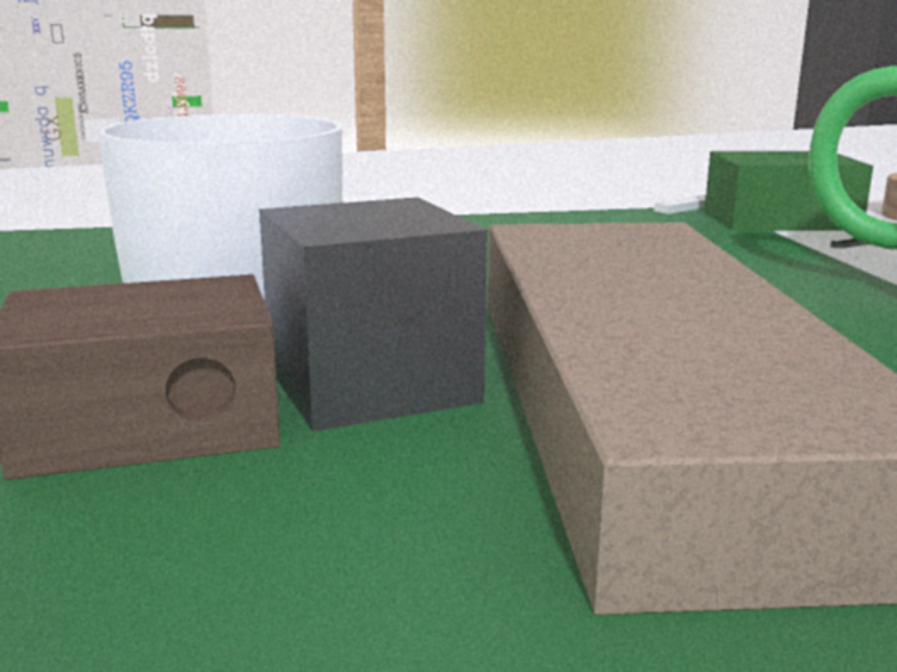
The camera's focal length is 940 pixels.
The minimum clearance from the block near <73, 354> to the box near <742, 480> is 6 centimetres.
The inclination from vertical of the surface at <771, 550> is 0°.
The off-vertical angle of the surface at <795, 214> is 0°.
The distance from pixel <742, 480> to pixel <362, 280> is 11 centimetres.
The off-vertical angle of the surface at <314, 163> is 1°.
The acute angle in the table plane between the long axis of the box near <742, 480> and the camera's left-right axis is 86°.
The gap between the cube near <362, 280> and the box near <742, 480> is 1 centimetre.
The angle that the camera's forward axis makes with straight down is 71°.
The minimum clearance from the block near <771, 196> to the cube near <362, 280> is 22 centimetres.
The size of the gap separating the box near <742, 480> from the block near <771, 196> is 13 centimetres.
